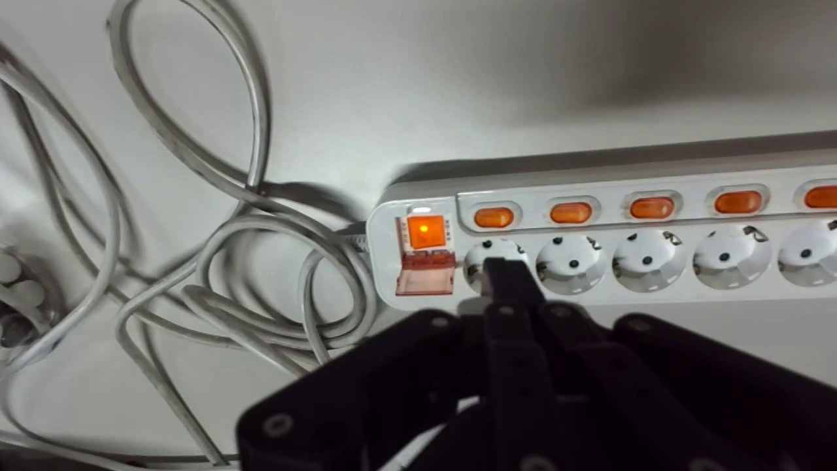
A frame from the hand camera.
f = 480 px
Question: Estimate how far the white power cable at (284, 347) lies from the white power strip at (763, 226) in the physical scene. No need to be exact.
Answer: about 320 mm

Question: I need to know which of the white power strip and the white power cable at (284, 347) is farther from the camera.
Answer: the white power cable

